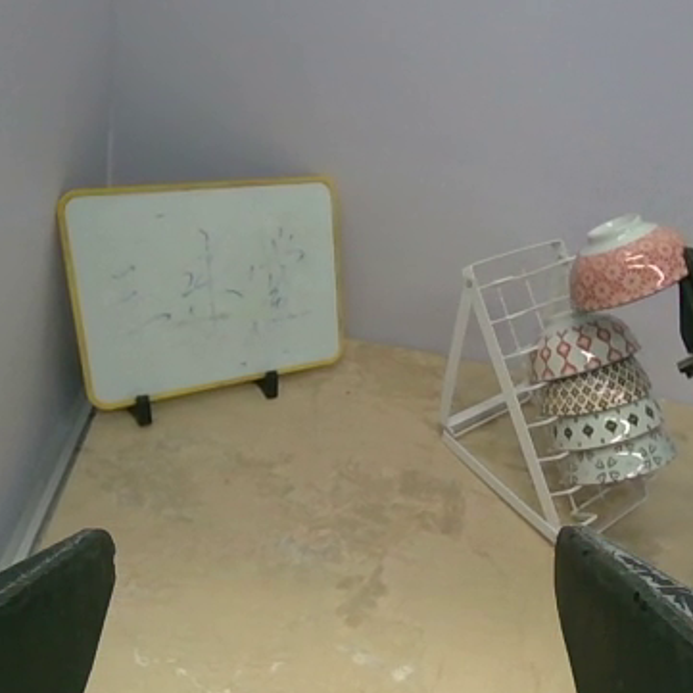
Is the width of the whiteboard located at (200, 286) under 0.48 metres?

Yes

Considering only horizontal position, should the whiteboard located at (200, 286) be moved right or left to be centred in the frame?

right

